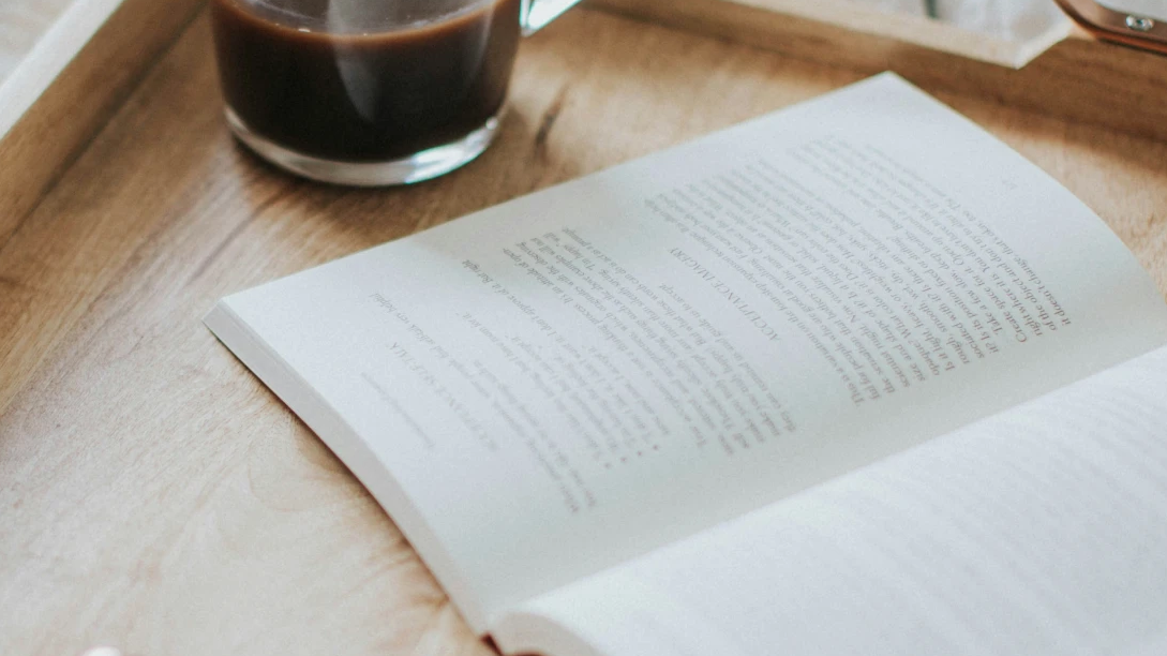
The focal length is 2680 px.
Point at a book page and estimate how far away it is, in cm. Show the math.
Location: (696, 331)
Edge pixels: (310, 422), (1110, 234)
Size in pixels = √((1110 - 310)² + (422 - 234)²) = 822 px
Physical size ≈ 18.6 cm
Distance = focal length × physical size / size in pixels = 2680 × 18.6 / 822 = 60.6 cm
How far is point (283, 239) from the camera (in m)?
0.66
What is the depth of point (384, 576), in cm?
56.5
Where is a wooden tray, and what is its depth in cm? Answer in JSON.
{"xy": [315, 619], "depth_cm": 55.8}
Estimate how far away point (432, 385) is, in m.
0.59
